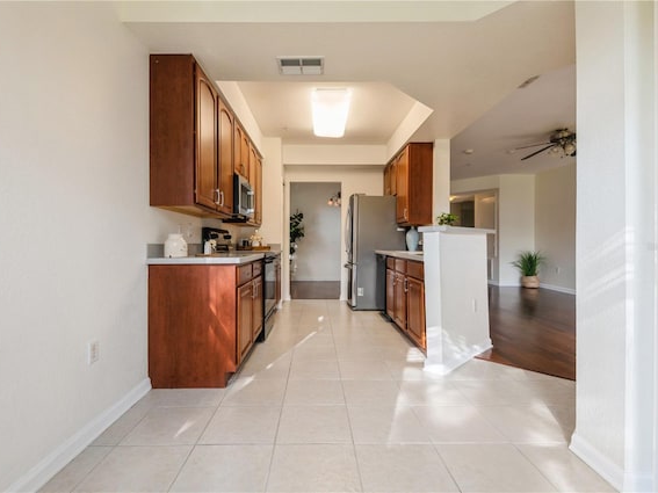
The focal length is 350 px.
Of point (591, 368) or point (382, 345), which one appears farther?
point (382, 345)

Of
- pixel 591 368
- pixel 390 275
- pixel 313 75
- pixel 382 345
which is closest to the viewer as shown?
pixel 591 368

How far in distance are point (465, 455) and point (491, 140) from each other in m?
4.98

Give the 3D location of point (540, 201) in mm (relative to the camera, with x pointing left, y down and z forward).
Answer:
(-4692, -1010, 7967)

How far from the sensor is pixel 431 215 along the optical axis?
14.9ft

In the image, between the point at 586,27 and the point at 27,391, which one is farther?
the point at 586,27

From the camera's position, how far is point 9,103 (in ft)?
4.10

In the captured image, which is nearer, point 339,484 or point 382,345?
point 339,484

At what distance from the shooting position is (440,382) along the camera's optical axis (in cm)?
252

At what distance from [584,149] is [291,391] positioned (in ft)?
6.88

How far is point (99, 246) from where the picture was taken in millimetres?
1781

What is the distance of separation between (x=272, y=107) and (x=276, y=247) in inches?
78.5

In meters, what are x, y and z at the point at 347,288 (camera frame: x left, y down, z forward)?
(-0.31, 0.70, 5.90)

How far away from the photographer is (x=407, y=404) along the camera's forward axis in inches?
84.8

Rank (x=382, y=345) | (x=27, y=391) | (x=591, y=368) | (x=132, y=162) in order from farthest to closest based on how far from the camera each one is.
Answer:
(x=382, y=345) → (x=132, y=162) → (x=591, y=368) → (x=27, y=391)

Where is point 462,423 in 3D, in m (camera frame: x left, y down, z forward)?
(-0.73, 0.97, 1.94)

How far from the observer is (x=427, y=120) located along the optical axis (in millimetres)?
3672

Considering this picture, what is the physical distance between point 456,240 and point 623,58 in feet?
5.44

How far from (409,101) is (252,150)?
6.46 feet

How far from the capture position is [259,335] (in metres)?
3.43

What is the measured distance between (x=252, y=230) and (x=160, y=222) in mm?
2982

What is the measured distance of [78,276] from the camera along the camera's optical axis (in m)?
1.62

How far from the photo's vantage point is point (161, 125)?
7.59 feet
